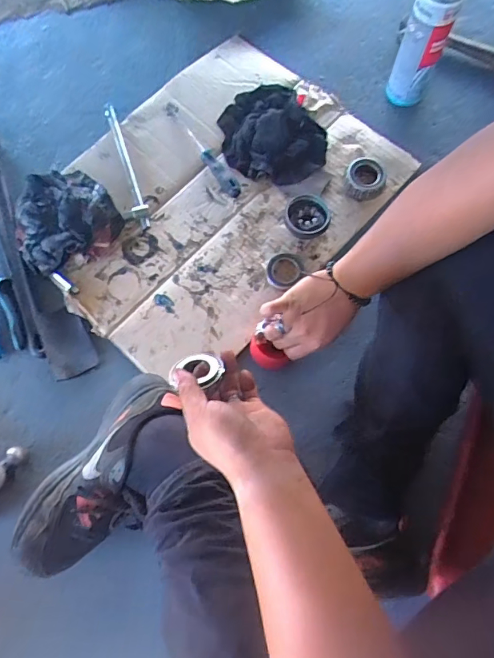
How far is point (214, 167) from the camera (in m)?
0.754
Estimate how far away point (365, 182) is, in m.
0.735
